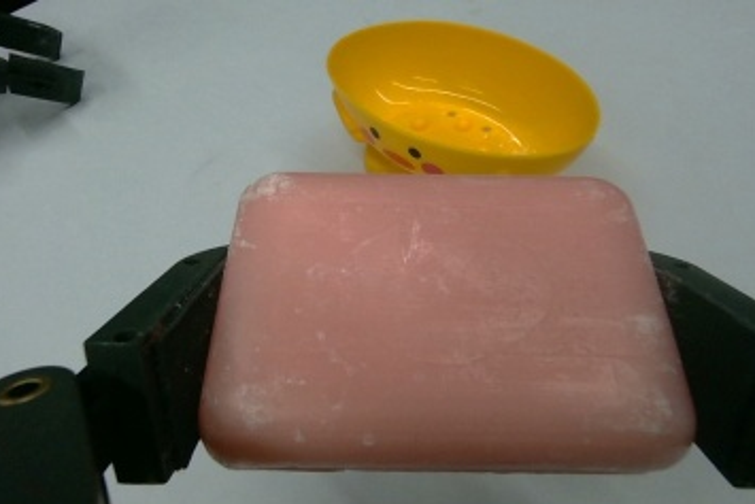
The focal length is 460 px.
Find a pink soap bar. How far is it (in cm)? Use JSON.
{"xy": [443, 334], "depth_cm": 7.1}
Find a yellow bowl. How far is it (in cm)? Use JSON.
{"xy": [462, 103], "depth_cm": 22.4}
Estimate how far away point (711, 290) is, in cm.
7.6
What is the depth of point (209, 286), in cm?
8.1
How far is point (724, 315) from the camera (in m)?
0.070
